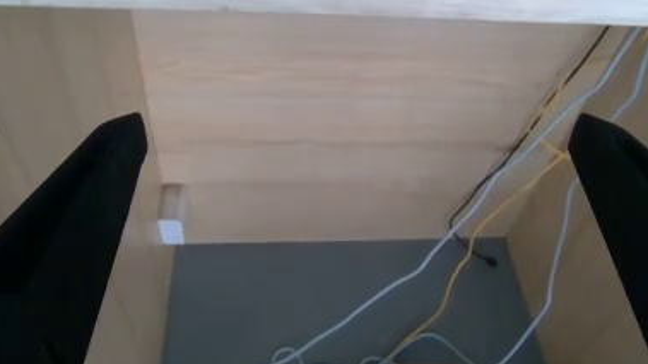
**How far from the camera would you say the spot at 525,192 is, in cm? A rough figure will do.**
Estimated at 112 cm.

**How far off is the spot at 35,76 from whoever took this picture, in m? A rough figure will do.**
Roughly 0.43 m from the viewpoint.

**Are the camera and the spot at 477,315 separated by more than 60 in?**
No.

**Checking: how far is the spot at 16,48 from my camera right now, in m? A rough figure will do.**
I'd say 0.40 m.

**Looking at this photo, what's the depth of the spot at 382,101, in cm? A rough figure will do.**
The camera is 90 cm from the spot at 382,101.

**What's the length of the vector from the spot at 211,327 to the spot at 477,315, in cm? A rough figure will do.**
I'd say 52 cm.

